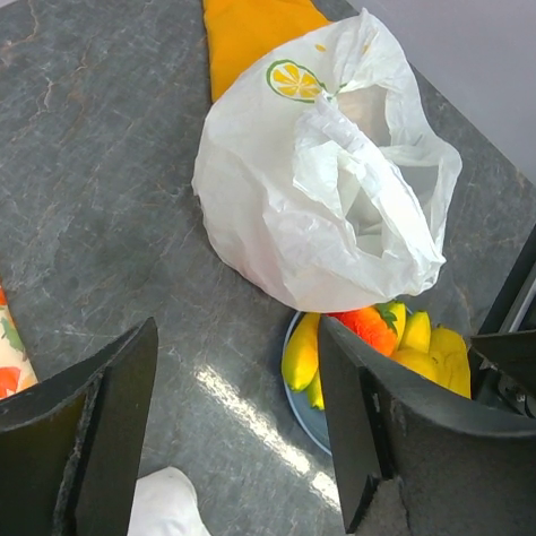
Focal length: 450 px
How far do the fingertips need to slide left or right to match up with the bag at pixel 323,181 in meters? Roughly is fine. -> Right by 0.06 m.
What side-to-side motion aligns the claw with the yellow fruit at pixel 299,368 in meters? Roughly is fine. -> Right by 0.06 m.
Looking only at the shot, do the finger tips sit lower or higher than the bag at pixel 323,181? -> Lower.
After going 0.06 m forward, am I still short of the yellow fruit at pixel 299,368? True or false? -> True.
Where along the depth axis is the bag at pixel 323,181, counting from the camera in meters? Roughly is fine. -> 0.30 m.
